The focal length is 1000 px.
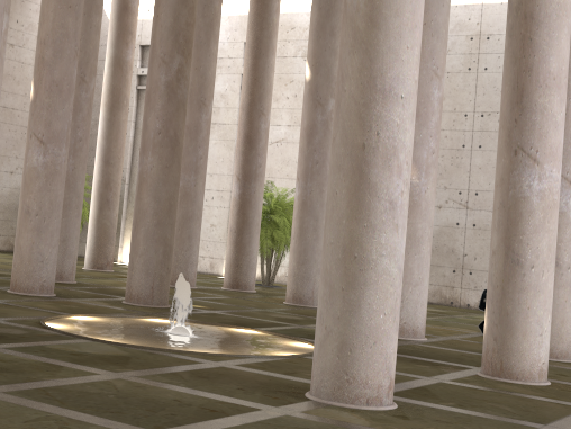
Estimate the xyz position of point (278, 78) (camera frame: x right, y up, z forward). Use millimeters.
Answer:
(-223, 4172, 30527)

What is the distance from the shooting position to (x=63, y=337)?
12.4 metres

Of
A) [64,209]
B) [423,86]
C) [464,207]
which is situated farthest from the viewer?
[464,207]

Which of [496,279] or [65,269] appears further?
[65,269]

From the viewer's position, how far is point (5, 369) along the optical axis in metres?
9.47

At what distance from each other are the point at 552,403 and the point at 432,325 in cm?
897

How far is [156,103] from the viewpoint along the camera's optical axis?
1794cm

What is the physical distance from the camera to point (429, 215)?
17114 millimetres

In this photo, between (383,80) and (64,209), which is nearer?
(383,80)

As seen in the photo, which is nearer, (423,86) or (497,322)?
(497,322)

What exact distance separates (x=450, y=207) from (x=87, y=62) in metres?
11.2

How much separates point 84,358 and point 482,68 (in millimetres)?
19120

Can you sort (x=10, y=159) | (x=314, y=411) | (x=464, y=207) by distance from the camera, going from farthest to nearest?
(x=10, y=159) → (x=464, y=207) → (x=314, y=411)

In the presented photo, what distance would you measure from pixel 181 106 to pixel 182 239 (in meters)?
6.34

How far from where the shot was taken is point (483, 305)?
19.5 meters

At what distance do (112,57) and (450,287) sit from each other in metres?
11.1

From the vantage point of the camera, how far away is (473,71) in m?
27.6

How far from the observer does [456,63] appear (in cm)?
2784

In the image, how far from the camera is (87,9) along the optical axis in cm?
2149

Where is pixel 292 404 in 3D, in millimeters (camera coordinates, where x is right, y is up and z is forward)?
(56, -1745, 9394)

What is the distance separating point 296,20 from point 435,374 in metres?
19.3

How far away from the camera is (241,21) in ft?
103

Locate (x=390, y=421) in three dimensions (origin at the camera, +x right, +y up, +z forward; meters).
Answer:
(0.91, -1.82, 9.11)
